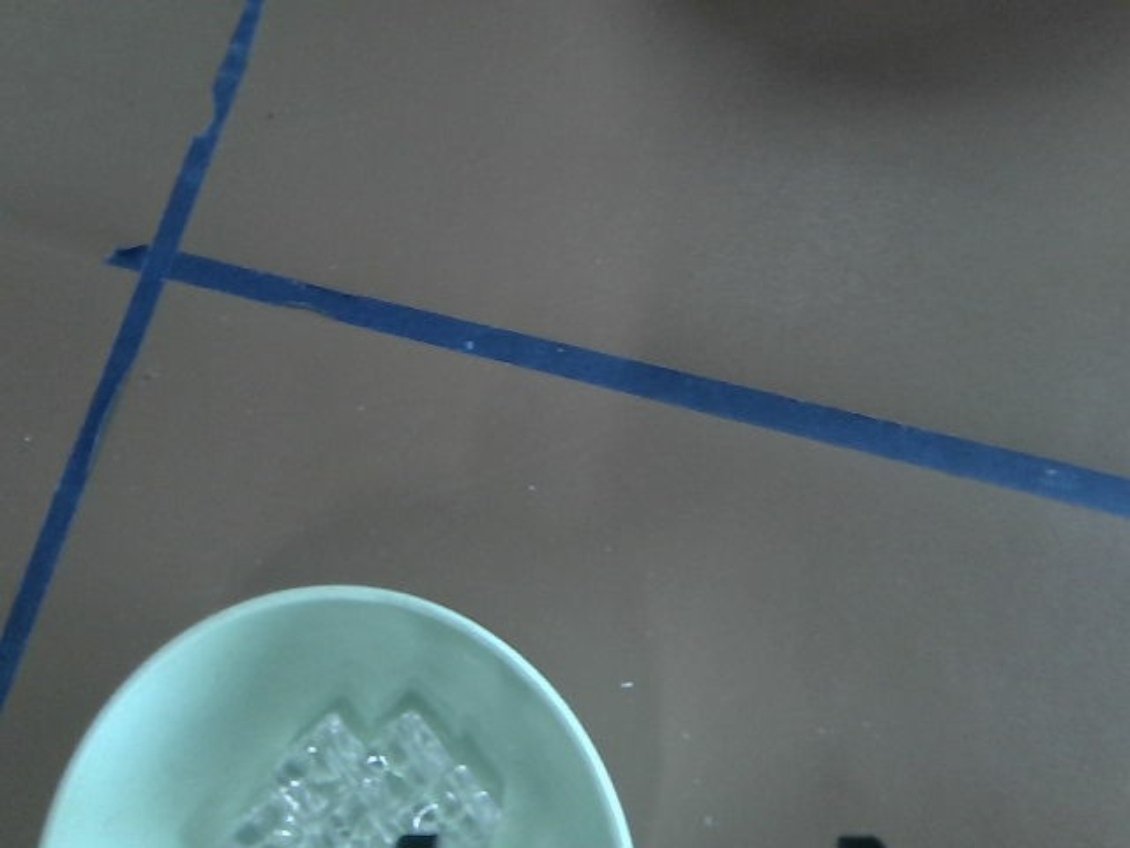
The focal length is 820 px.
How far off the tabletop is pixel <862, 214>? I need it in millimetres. 0
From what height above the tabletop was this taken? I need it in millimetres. 233
